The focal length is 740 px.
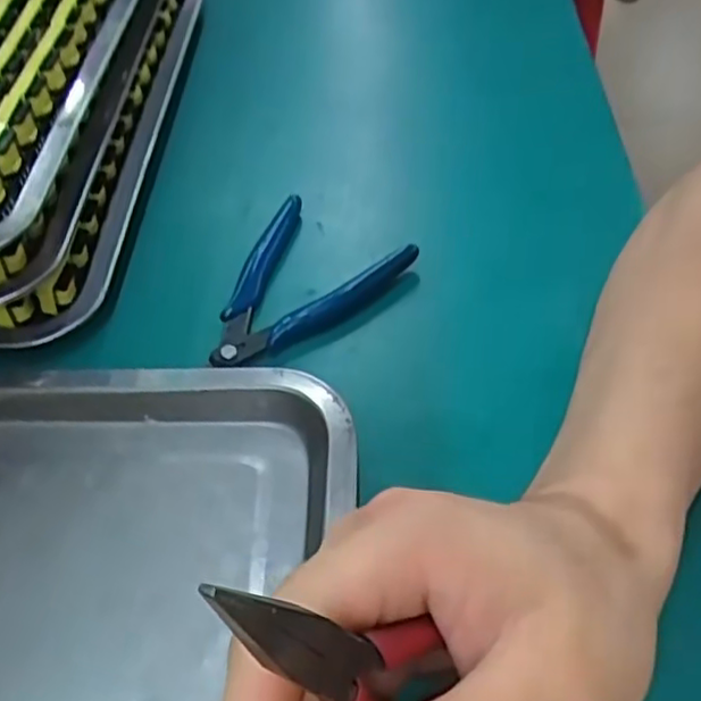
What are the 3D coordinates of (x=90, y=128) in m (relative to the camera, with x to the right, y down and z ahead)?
(-0.147, -0.124, 0.415)

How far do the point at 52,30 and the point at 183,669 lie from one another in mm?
344

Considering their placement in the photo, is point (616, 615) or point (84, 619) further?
point (84, 619)

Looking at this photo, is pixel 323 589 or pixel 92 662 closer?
pixel 323 589

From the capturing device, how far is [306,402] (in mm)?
308

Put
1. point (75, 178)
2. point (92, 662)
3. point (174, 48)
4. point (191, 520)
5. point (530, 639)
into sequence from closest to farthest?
1. point (530, 639)
2. point (92, 662)
3. point (191, 520)
4. point (75, 178)
5. point (174, 48)

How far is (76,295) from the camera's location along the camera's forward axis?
1.192ft

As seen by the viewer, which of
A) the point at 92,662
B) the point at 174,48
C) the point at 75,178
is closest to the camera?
the point at 92,662

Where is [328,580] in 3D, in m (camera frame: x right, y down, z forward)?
(-0.005, 0.052, 0.164)

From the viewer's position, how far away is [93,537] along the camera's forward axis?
0.281 metres

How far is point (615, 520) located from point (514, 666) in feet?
0.211

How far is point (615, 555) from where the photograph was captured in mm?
196

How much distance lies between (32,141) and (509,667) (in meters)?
0.329

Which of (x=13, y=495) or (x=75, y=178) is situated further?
(x=75, y=178)

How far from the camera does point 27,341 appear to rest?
0.335 meters

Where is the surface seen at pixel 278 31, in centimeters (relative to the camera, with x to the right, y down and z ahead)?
(-8.0, -35.0, 82.9)

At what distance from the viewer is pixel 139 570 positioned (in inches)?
10.67

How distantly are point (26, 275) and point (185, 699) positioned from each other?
0.204 metres

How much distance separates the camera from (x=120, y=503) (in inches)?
11.42

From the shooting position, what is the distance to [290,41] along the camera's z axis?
83.6 cm

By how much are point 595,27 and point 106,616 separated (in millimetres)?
1411

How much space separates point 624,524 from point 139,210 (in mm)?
331

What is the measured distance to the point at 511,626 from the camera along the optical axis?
0.165 m
